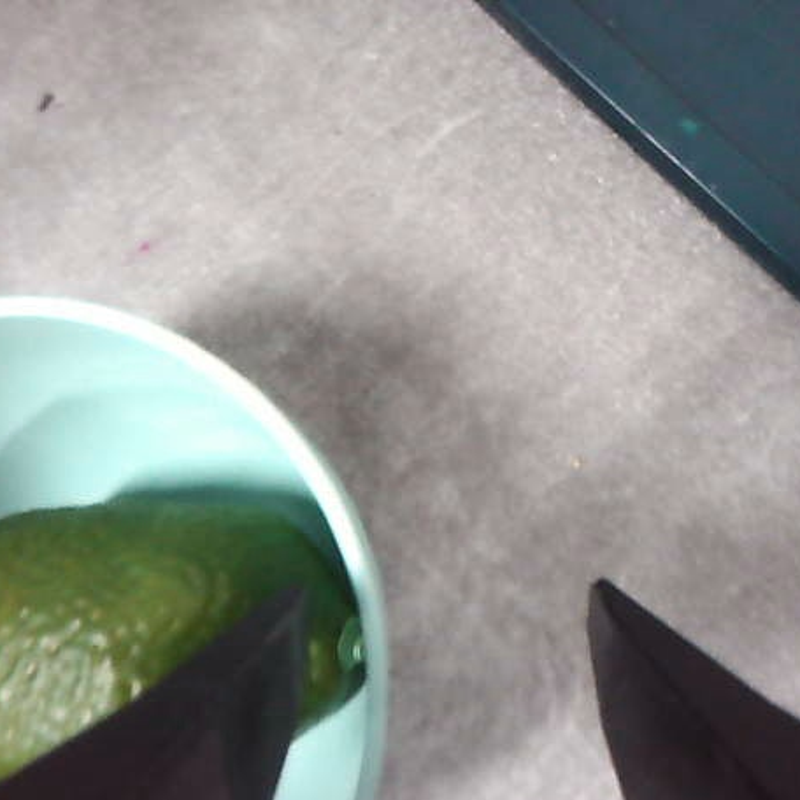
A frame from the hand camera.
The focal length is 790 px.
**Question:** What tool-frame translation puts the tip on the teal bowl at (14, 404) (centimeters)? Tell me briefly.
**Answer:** Go 8.4 centimetres left, 1.9 centimetres up and 4.1 centimetres forward.

